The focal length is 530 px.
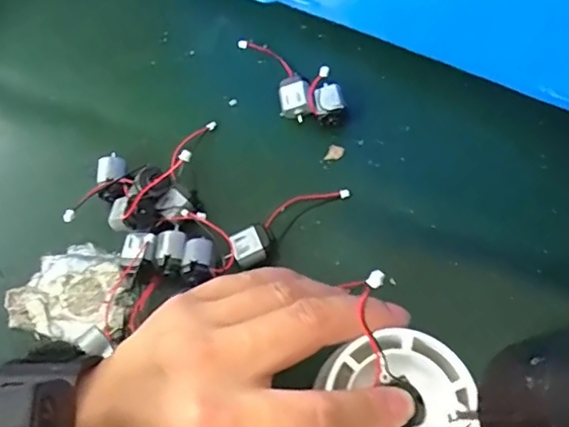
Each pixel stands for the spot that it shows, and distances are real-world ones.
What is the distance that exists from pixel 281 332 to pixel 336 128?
0.585ft

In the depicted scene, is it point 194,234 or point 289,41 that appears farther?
point 289,41

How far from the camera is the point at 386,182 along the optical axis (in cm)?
32.0

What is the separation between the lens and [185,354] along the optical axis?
7.34 inches

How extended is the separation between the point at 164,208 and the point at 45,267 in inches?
2.95

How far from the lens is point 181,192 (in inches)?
11.68

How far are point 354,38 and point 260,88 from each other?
0.07 metres

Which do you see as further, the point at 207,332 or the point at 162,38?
the point at 162,38

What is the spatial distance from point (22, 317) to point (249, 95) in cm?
18.6

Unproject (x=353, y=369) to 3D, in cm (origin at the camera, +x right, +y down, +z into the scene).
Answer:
(2.5, 5.6, 19.4)

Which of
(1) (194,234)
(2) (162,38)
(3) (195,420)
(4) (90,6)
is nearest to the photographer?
(3) (195,420)

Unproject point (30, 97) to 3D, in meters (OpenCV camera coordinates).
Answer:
(-0.170, -0.077, 0.358)

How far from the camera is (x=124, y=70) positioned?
1.210 feet

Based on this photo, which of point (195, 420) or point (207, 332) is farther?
point (207, 332)

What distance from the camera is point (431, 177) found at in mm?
317

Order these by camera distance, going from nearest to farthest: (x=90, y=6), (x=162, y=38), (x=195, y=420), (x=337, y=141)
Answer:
(x=195, y=420) < (x=337, y=141) < (x=162, y=38) < (x=90, y=6)

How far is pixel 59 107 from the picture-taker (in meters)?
0.35

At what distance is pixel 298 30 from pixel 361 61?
5.0cm

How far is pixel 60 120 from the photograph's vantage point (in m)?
0.36

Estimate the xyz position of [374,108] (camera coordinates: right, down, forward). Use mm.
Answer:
(57, -66, 337)

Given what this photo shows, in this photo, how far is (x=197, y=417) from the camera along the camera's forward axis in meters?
0.16

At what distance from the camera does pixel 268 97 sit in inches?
13.48

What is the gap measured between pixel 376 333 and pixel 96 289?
166 millimetres
